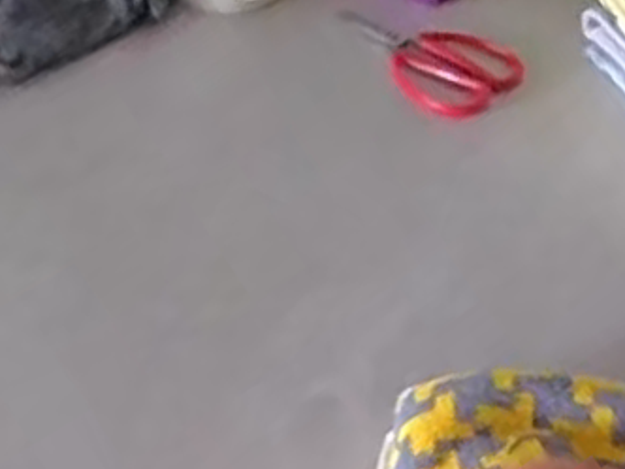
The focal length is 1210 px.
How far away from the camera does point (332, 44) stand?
2.373 feet

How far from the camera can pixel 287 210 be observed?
2.095 ft

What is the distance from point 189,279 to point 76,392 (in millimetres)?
90

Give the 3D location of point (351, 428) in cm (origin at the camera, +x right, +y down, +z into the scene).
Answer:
(1.8, 8.6, 54.1)

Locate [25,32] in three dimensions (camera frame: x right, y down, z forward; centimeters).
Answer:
(-16.3, -11.5, 71.5)

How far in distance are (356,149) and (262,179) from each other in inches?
2.21

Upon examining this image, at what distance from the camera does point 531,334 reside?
23.04 inches

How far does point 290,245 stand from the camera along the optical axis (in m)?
0.618

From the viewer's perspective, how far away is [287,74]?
710 millimetres

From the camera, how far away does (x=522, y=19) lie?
0.746 m

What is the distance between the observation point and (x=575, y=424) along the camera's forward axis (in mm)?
488

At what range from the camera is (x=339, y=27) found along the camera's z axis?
0.733 meters

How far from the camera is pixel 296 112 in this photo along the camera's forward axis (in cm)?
69.2

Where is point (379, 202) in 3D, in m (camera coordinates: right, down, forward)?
(0.036, -0.017, 0.639)

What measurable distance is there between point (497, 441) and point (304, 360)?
0.117m

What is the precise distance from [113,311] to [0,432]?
0.273 ft
